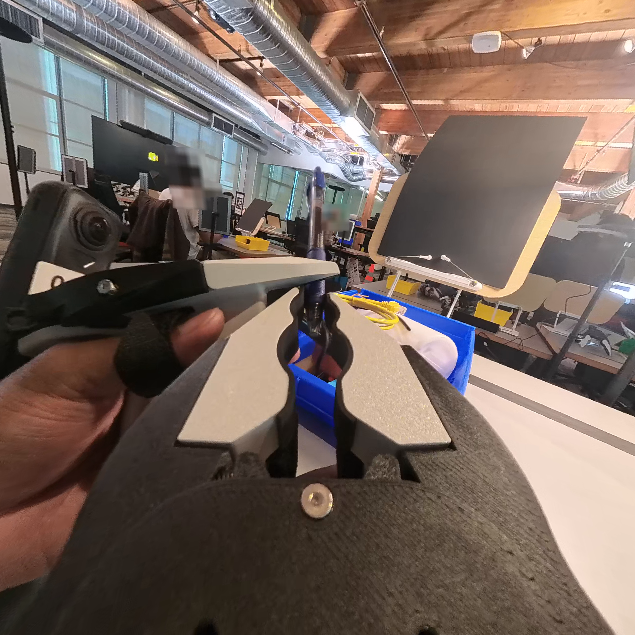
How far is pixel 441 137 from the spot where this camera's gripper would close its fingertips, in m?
0.74

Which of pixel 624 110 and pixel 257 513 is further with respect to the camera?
pixel 624 110

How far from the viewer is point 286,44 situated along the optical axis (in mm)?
2700

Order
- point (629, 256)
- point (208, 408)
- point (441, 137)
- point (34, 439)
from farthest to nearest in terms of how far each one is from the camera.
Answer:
point (629, 256) > point (441, 137) > point (34, 439) > point (208, 408)

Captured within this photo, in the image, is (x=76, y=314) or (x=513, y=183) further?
(x=513, y=183)

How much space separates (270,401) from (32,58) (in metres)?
7.20

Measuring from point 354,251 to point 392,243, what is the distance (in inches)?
155.57

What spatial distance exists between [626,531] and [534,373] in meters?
1.63

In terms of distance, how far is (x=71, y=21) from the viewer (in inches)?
134.76

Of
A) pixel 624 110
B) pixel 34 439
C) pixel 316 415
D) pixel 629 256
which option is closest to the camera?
pixel 34 439

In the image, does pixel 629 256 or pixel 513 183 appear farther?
pixel 629 256

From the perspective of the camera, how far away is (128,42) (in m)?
3.75

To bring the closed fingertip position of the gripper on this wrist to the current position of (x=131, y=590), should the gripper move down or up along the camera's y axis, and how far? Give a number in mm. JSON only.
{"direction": "down", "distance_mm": 56}

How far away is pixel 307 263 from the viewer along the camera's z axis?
131 millimetres

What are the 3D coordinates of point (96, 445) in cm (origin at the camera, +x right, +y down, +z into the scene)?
(-9.7, 5.6, 11.7)

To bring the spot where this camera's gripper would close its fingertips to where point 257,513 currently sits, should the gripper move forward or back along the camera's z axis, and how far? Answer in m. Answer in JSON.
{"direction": "back", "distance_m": 0.104}

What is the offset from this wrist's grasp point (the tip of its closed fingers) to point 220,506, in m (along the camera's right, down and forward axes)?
(-0.016, 0.050, -0.103)

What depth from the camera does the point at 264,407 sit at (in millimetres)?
72

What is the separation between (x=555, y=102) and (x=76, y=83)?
7.32 metres

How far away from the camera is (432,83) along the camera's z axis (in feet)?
12.62

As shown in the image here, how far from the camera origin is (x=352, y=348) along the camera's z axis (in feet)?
0.31

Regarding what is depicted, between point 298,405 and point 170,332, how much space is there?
0.23 m

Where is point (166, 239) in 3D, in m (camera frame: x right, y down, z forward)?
(-1.195, -0.615, 2.104)

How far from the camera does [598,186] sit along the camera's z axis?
4.73 m

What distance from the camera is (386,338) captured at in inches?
3.88

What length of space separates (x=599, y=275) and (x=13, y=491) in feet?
7.13

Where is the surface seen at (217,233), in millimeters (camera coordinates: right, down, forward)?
(-827, -693, 2194)
